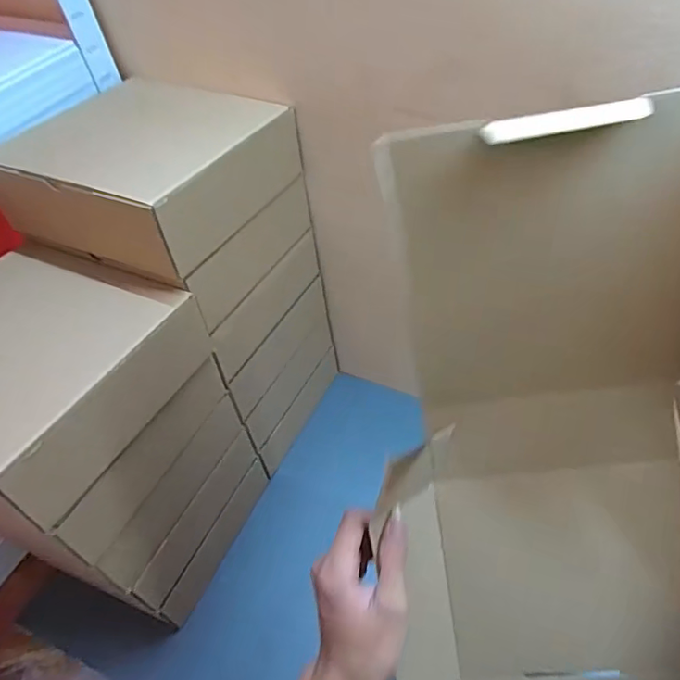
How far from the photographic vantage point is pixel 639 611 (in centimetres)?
42.5

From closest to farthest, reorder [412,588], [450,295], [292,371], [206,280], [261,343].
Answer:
[450,295] → [412,588] → [206,280] → [261,343] → [292,371]

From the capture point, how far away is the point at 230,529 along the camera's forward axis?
0.703m

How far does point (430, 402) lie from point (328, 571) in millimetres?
147

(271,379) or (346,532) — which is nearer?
(346,532)

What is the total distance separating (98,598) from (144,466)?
0.476m

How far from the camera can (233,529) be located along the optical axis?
2.342 feet

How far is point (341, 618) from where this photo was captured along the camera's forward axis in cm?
38.4

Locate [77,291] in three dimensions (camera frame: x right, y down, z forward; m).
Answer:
(-0.289, -0.053, 0.638)

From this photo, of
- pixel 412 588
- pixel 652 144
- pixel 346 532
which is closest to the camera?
pixel 652 144

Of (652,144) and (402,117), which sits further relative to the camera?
(402,117)

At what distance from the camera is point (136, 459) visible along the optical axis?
0.497 metres

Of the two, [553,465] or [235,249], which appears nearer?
[553,465]

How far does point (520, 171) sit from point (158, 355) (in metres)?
0.335

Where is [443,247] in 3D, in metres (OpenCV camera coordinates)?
(0.066, -0.057, 0.331)

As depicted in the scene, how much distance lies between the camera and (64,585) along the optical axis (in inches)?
31.45

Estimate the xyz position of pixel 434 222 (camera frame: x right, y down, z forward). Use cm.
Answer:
(5.9, -7.0, 32.0)

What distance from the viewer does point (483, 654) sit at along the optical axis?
48.0cm

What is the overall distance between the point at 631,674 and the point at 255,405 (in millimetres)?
492

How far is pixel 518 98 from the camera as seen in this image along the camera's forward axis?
42.6 cm

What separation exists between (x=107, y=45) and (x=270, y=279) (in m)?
0.303

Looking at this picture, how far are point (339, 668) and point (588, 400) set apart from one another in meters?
0.269

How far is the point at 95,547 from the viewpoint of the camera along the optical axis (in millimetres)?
483
